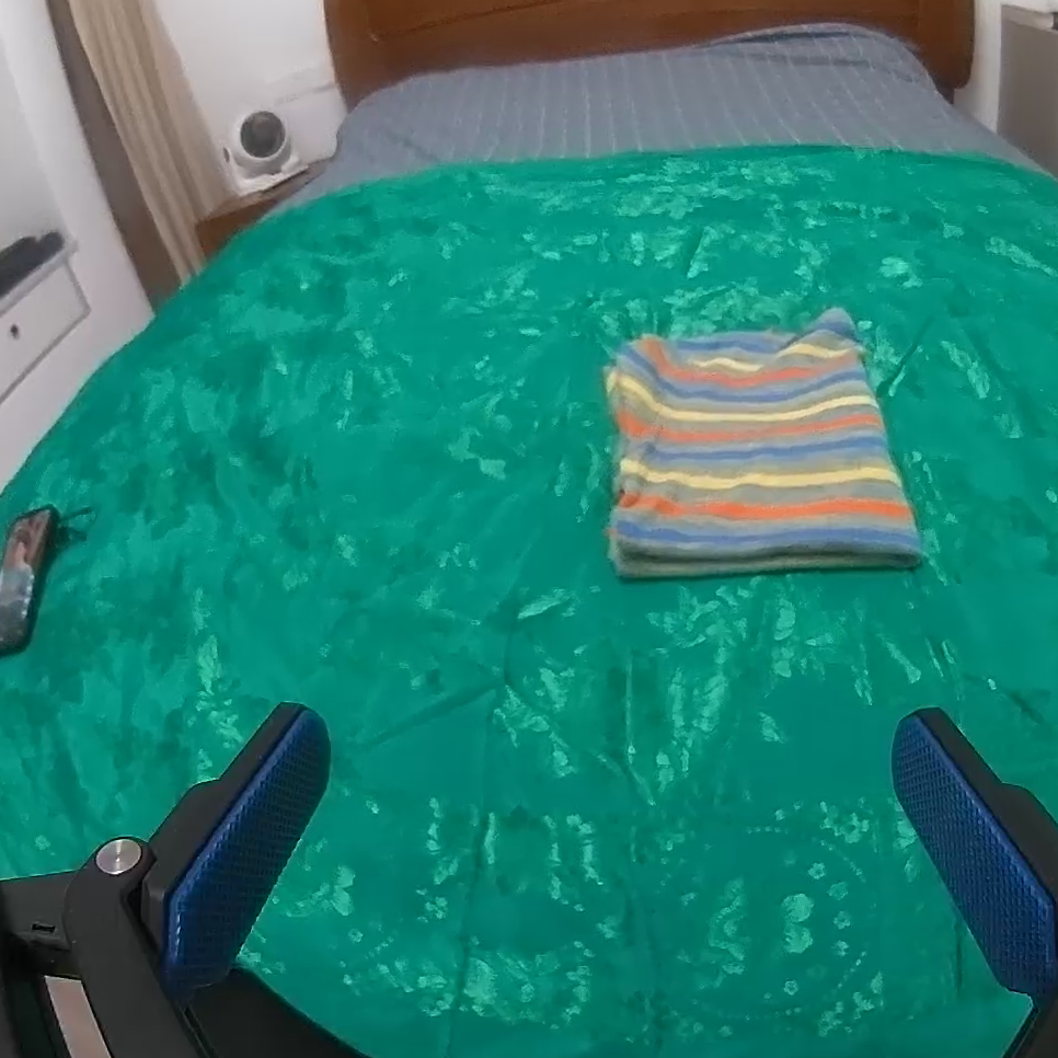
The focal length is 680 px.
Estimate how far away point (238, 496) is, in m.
0.488
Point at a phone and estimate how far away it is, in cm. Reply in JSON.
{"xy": [34, 529], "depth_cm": 47.4}
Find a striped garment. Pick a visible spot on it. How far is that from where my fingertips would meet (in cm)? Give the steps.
Where the fingertips would meet: pixel (603, 691), depth ≈ 13.1 cm
Striped garment: pixel (752, 450), depth ≈ 42.0 cm
Ahead = object depth - fingertip depth = 42.0 - 13.1 = 28.9 cm
Right of the fingertips ≈ 9.4 cm
Down from the fingertips ≈ -7.5 cm
Distance = sqrt(ahead^2 + right^2 + down^2) = sqrt(28.9^2 + 9.4^2 + (-7.5)^2) = 31.3 cm
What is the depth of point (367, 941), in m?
0.259
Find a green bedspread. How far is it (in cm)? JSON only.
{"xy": [606, 861], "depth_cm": 27.7}
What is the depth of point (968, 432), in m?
0.434
